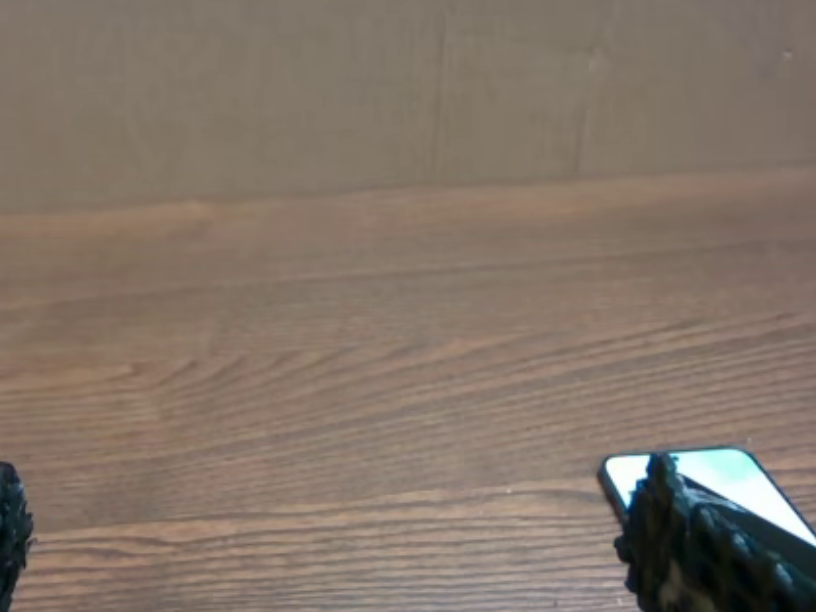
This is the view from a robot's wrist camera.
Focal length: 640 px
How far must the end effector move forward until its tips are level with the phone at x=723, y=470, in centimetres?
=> 15.7
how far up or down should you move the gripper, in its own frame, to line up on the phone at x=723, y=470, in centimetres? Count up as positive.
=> -14.2
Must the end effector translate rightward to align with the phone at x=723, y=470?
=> Yep.
